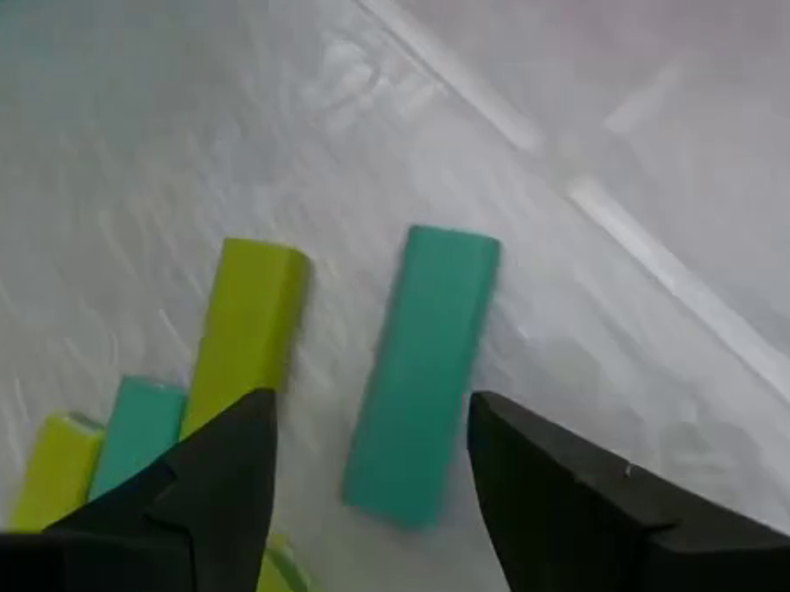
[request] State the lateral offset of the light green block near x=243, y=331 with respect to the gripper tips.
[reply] Left by 1.3 in
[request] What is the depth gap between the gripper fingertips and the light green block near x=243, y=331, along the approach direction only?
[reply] 2.2 in
